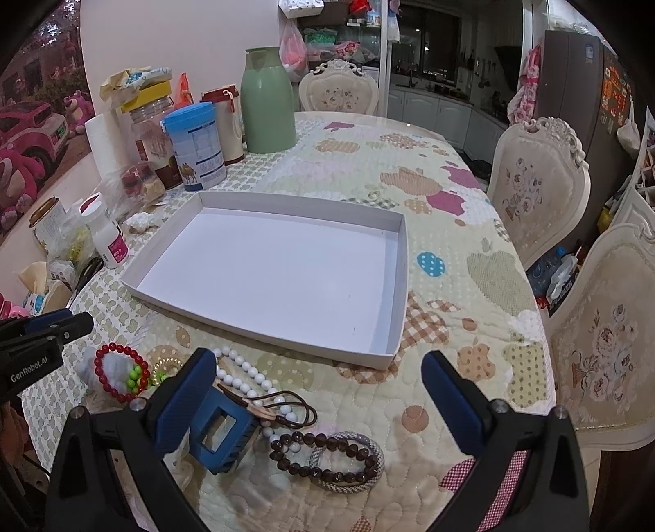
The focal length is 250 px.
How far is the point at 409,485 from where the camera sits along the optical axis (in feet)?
0.471

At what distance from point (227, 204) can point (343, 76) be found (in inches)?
52.78

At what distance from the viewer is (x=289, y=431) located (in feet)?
0.598

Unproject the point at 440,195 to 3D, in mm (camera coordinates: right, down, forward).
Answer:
(236, -159, 413)

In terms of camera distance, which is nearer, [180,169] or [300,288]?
[300,288]

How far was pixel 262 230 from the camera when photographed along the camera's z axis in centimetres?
34.6

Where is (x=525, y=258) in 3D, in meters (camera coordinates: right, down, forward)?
(0.660, -0.069, 0.583)

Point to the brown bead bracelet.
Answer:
(327, 452)

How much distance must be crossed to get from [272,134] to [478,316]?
21.97 inches

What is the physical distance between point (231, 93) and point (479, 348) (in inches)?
24.12

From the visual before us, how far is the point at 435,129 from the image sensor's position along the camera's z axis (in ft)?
8.383

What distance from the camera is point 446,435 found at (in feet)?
0.555

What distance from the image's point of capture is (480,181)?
5.785 ft

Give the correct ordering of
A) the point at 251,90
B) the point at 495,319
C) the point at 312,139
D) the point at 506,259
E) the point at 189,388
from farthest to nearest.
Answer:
the point at 312,139 > the point at 251,90 > the point at 506,259 > the point at 495,319 > the point at 189,388

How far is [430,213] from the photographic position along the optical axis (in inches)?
14.77

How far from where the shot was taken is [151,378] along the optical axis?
0.656 ft

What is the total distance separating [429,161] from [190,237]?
1.801ft

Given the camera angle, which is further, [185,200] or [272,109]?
[272,109]
